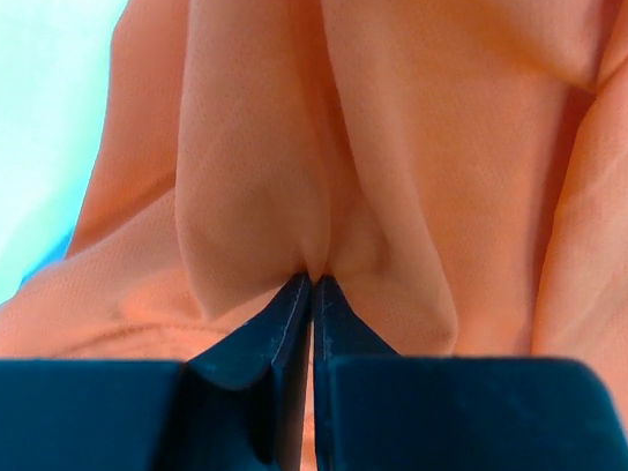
How far is the spot at (356, 8) from where the picture was taken?
Measured from the camera, the spot at (356, 8) is 9.3 cm away.

distance from camera to the spot at (147, 330)?
The distance from the camera to the spot at (147, 330) is 15.8 cm.

Need depth of the spot at (454, 180) from the camera.
Looking through the camera, the spot at (454, 180) is about 11.6 cm away.

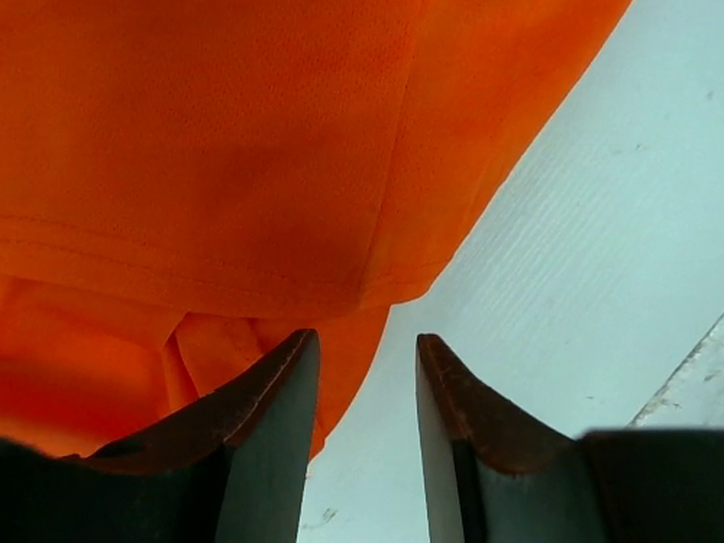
How far is the spot at (688, 115) from where the picture was taken?
Measured from the camera, the spot at (688, 115) is 22.5 cm away.

distance from camera to the spot at (524, 303)?
The distance from the camera to the spot at (524, 303) is 24.4 cm.

Need depth of the spot at (213, 319) from the camera.
Looking through the camera, the spot at (213, 319) is about 16.9 cm away.

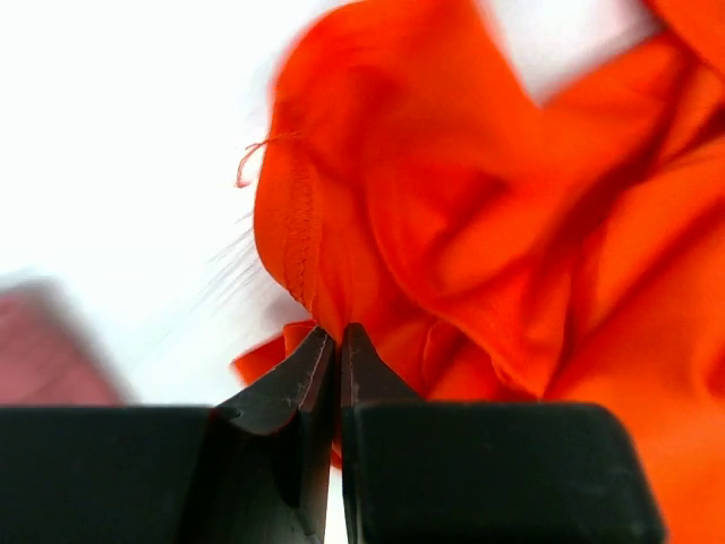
How far is the spot at (254, 108) from where the picture was taken?
Measured from the camera, the spot at (254, 108) is 17.8 cm away.

distance from camera to the spot at (87, 105)?
The distance from the camera to the spot at (87, 105) is 17.5 cm.

Need depth of the spot at (614, 71) from the camera.
Looking through the camera, the spot at (614, 71) is about 15.9 cm away.

